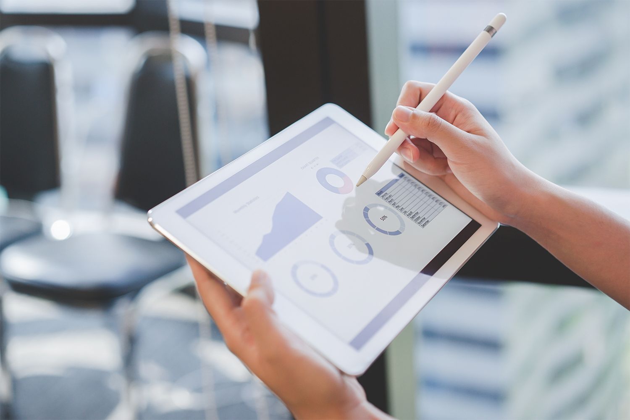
The z-distance from the camera to the tablet @ <327, 234> is 0.599 m.
The true width of the tablet @ <327, 234> is 0.160 m.
